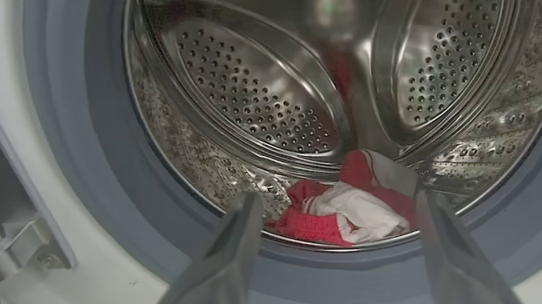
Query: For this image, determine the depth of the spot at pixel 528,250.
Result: About 23.8 cm from the camera.
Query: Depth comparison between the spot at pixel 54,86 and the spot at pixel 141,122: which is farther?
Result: The spot at pixel 141,122.
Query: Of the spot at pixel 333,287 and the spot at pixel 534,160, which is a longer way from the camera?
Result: The spot at pixel 333,287, it's more distant.
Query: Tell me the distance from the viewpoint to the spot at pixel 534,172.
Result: Approximately 25.7 cm.
